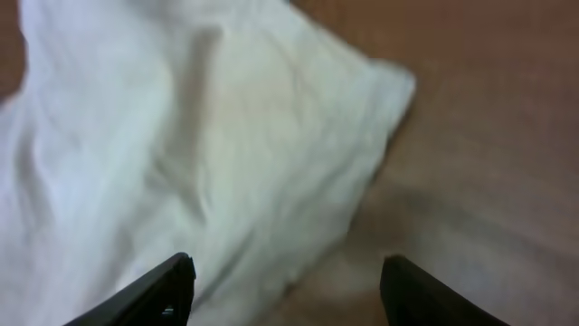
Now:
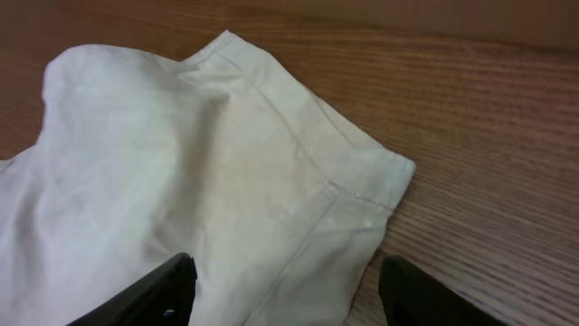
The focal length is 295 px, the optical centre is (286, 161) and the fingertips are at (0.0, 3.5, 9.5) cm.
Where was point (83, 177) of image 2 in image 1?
[77, 115]
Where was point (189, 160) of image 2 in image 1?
[184, 94]
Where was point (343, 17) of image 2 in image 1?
out of view
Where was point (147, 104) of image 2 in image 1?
[136, 36]
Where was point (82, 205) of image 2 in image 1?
[79, 142]
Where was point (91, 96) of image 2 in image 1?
[75, 29]
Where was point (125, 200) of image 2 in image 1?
[122, 135]
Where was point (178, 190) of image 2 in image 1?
[175, 124]
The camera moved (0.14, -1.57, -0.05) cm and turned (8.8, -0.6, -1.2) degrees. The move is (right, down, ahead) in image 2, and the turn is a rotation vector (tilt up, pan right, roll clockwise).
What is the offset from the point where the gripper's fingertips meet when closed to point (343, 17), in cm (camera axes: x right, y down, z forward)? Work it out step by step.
Same point in image 1: out of view, so can't triangulate
Estimated depth ≈ 24.0 cm
Right of the camera = (x − centre x) × depth ÷ focal length = (343 − 286) × 24.0 ÷ 295 = 4.6 cm
Down from the camera = (y − centre y) × depth ÷ focal length = (17 − 161) × 24.0 ÷ 295 = -11.7 cm
From the fingertips = (right, down, depth) − fingertips = (4.6, -11.7, 24.0) − (0.0, 3.5, 9.5) = (4.6, -15.2, 14.5) cm
Between the fingers? no
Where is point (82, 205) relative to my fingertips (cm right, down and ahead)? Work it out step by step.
Same point in image 1: (79, 142)
Lens distortion: small
With the camera's turn undone = (79, 142) rotated by (-8.8, 0.6, 1.2) degrees = (83, 183)
Shift in y = 183 − 205 = -22 px
Pixels from centre = 183 − 161 = 22 px
Depth = (focal length × move down − pixels from centre × move ahead) ÷ shift = (295 × (-1.57) − 22 × (-0.05)) ÷ (-22) = (-463.15 − (-1.1)) ÷ (-22) = -462.05 ÷ (-22) = 21.0 cm
Right of the camera ≈ -14.7 cm
Down from the camera ≈ 3.1 cm
From the fingertips = (right, down, depth) − fingertips = (-14.7, 3.1, 21.0) − (0.0, 3.5, 9.5) = (-14.7, -0.4, 11.5) cm
Between the fingers? no
